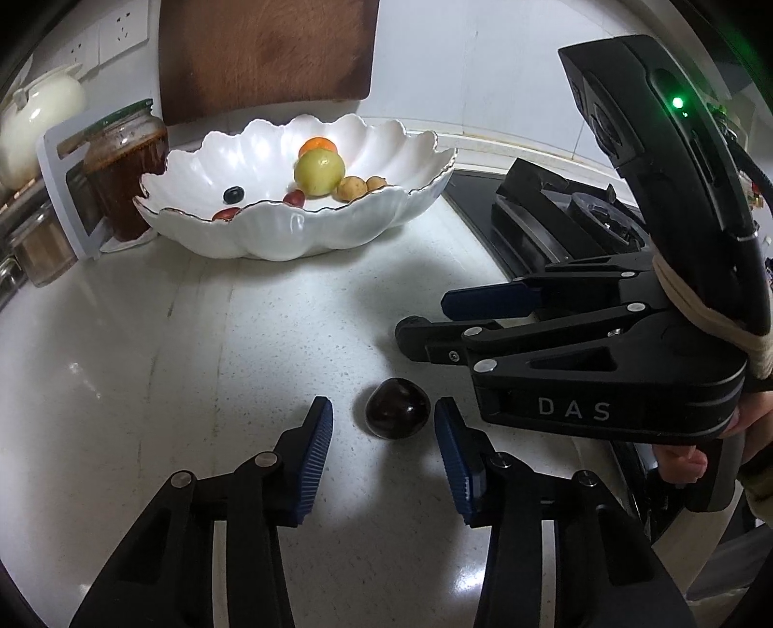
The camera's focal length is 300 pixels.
<question>Does the scalloped white bowl located at 256,160 come after or before the image centre in a right-to-left scan?</question>
<answer>After.</answer>
<question>The scalloped white bowl located at 256,160 sits toward which compass direction, east or west, if this photo was taken with the camera level and looking south?</question>
<answer>East.</answer>
